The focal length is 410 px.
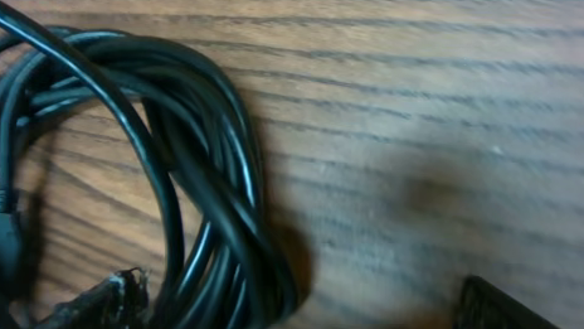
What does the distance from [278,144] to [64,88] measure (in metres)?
0.075

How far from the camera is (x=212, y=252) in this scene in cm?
10.5

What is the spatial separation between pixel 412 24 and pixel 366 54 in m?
0.015

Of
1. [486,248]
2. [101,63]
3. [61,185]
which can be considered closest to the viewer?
[486,248]

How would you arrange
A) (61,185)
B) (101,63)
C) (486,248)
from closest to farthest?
(486,248), (101,63), (61,185)

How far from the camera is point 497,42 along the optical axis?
0.342ft

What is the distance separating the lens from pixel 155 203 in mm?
132

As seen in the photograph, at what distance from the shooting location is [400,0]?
0.114m

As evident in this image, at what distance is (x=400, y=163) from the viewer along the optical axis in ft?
0.358

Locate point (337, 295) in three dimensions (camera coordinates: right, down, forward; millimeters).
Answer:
(12, 35, 111)

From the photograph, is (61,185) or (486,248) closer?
(486,248)

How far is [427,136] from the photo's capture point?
10.8 cm

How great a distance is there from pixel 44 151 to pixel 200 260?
0.084m

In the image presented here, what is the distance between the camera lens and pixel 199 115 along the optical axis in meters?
0.112

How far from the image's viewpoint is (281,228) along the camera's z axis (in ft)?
0.387

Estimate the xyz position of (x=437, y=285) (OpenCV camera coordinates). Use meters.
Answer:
(0.037, 0.031, 0.104)

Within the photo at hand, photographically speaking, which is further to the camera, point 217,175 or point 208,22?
point 208,22

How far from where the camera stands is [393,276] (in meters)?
0.107

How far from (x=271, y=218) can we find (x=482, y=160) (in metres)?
0.060

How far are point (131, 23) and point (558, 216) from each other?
0.469 feet

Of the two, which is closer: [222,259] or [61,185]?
[222,259]

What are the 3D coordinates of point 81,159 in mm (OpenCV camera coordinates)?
(-73, -2, 143)

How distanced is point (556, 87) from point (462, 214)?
4.0 centimetres
